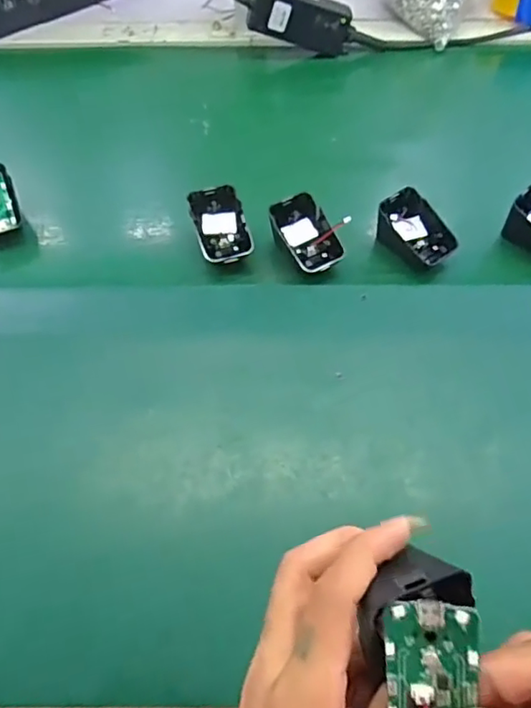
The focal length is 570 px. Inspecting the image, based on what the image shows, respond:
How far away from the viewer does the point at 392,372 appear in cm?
41.9

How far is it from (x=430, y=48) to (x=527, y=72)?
0.156 metres

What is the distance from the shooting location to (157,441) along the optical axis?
0.394 m

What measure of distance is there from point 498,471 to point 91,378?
29.7 cm

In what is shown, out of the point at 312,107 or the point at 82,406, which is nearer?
the point at 82,406

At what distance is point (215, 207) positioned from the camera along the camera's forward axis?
0.495 meters

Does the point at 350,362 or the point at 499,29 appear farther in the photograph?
the point at 499,29

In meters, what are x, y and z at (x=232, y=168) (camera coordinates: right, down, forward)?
(-0.044, -0.248, 0.761)

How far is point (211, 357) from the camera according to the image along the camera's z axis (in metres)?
0.436

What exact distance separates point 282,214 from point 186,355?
5.74 inches

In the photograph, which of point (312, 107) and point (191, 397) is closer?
point (191, 397)

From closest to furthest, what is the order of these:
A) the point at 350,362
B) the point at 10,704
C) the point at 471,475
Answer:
the point at 10,704 → the point at 471,475 → the point at 350,362

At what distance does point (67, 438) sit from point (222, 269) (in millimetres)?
194

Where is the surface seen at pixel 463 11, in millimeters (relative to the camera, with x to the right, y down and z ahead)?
(248, -428, 706)

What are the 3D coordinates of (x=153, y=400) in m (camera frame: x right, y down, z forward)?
(-0.081, 0.034, 0.414)

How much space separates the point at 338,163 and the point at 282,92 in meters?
0.118

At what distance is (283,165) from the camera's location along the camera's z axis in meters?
0.759

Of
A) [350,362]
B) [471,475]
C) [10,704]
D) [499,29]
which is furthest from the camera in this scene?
[499,29]

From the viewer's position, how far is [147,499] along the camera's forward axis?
14.60 inches

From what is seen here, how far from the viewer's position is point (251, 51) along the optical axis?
718 mm

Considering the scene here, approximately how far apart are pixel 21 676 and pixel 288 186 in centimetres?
63.1

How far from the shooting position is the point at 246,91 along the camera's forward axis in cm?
71.5

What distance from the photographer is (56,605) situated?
34.1cm
